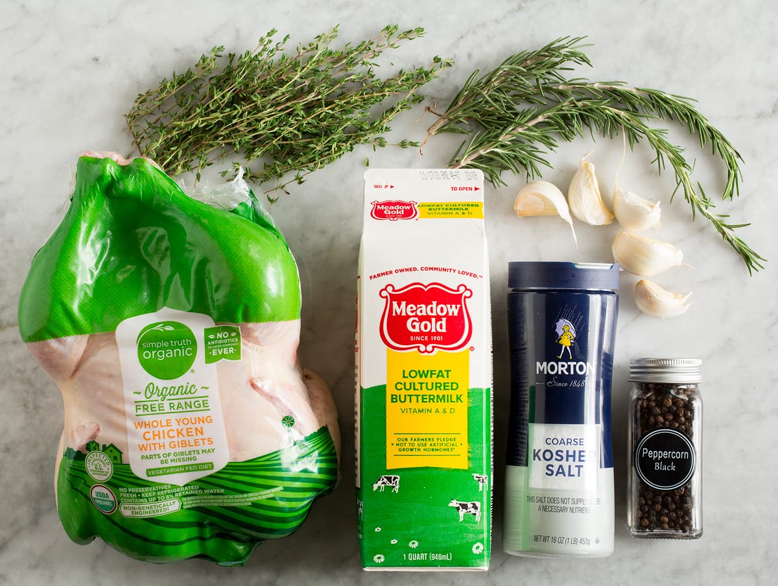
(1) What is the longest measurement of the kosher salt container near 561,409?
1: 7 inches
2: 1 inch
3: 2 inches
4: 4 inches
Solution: 1
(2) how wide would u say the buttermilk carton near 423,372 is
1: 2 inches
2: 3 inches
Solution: 2
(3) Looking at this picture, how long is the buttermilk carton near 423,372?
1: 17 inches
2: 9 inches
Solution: 2
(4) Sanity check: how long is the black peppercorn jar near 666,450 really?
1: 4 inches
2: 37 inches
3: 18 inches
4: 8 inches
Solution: 1
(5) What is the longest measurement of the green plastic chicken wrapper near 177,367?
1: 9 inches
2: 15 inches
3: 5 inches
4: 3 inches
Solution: 1
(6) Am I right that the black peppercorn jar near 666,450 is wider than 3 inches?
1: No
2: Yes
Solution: 1
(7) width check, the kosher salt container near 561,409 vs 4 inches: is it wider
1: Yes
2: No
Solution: 2
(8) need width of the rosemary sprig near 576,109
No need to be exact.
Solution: 3 inches.
